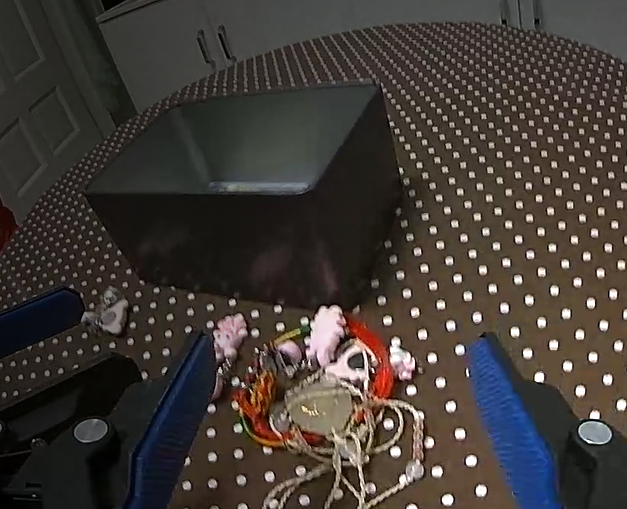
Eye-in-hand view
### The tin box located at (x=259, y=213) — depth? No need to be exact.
Around 18 centimetres

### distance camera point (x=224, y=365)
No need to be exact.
Around 20 centimetres

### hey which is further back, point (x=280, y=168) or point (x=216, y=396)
Point (x=280, y=168)

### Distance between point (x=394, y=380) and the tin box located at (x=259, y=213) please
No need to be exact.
Around 8 centimetres

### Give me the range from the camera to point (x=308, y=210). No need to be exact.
Around 17 centimetres

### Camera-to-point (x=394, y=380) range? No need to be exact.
Around 18 centimetres

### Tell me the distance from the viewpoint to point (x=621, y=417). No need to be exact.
Around 13 centimetres

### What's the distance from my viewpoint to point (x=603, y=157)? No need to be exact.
Around 23 centimetres

